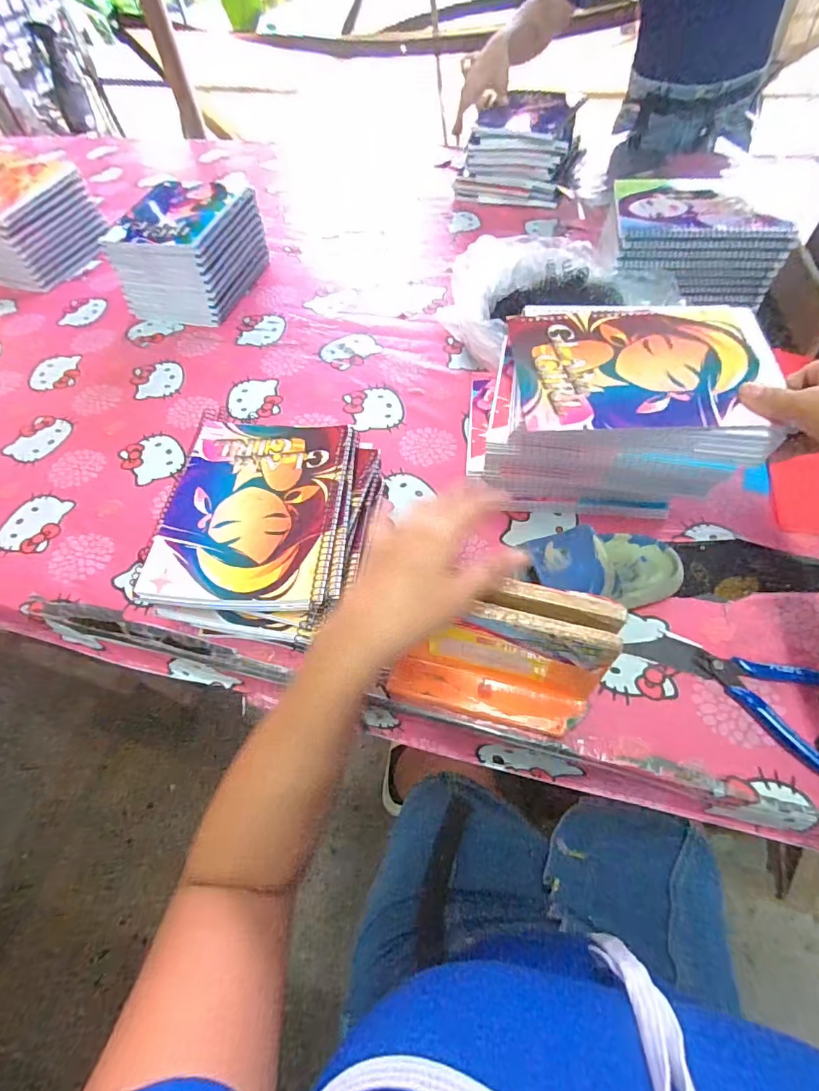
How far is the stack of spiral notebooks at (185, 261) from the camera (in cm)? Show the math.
Opposite edges: (104, 251), (268, 251)
Real size ≈ 25.6 cm
Size in pixels = 268 - 104 = 164 px
Focal length ≈ 490 px
Distance from the camera = focal length * real size / size in pixels = 490 * 25.6 / 164 = 76.5 cm
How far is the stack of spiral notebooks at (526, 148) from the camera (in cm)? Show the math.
Opposite edges: (463, 150), (581, 151)
Real size ≈ 21.9 cm
Size in pixels = sqrt((581 - 463)^2 + (151 - 150)^2) = 118 px
Distance from the camera = focal length * real size / size in pixels = 490 * 21.9 / 118 = 90.9 cm
